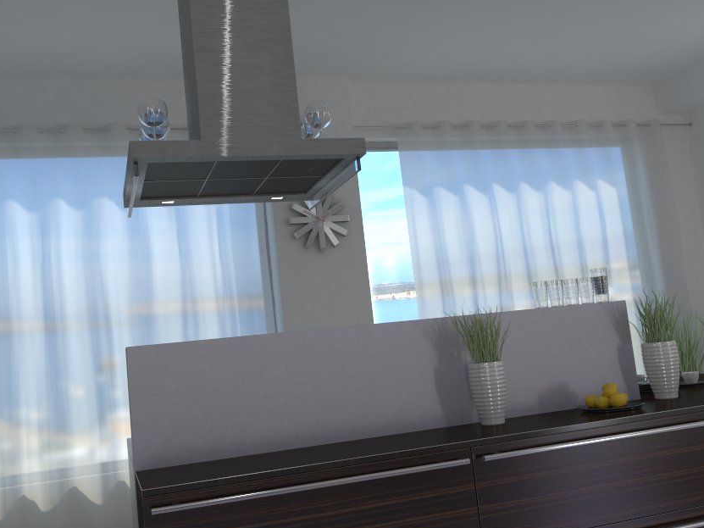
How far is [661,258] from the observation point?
7250 millimetres

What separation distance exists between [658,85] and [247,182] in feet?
18.0

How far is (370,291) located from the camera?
6.44 meters

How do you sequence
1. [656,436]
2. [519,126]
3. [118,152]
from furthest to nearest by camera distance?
[519,126] > [118,152] > [656,436]

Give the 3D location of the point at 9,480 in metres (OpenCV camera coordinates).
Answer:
(-2.37, 1.50, 5.17)

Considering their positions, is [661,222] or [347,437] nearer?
[347,437]

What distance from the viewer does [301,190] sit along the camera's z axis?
151 inches

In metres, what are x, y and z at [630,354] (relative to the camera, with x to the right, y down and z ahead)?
(1.26, 0.41, 3.42)

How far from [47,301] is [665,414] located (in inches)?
167

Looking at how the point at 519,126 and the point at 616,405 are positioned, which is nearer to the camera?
the point at 616,405

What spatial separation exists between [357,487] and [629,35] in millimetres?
5029

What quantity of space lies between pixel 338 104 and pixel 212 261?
1.70 meters

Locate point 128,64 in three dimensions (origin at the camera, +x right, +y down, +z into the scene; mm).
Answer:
(-1685, -1500, 5606)

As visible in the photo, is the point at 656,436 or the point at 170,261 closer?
the point at 656,436

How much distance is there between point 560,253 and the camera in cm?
689

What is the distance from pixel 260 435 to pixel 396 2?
3.36 meters

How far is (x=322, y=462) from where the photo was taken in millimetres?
2442

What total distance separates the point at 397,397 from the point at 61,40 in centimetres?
362

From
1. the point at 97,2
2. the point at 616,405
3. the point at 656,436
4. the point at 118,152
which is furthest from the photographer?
the point at 118,152

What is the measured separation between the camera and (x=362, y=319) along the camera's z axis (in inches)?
239

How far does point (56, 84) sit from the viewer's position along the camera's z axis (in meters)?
5.73

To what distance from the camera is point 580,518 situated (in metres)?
2.69

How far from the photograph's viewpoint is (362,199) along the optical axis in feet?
21.4
